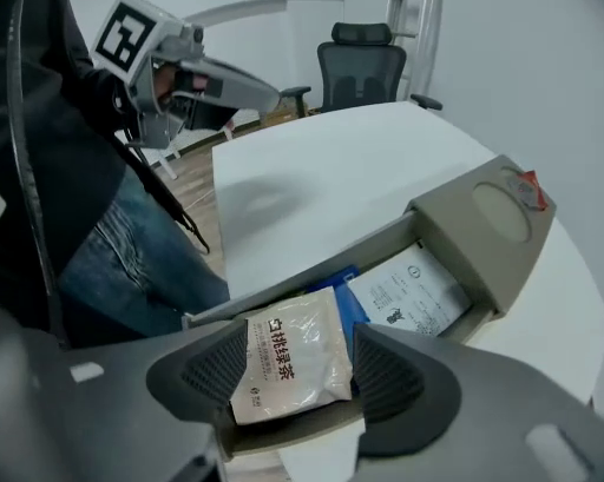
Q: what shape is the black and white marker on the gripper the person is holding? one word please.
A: square
Q: What depth does the camera see the white printed packet at (411, 292) at? Use millimeters.
A: About 145 millimetres.
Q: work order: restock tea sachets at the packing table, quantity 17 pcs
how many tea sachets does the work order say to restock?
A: the work order says to restock 17 pcs.
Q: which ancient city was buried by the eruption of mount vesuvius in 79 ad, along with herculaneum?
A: pompeii
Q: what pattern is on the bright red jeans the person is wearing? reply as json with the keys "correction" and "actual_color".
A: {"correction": "the jeans aren't red", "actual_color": "blue"}
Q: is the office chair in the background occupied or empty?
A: empty
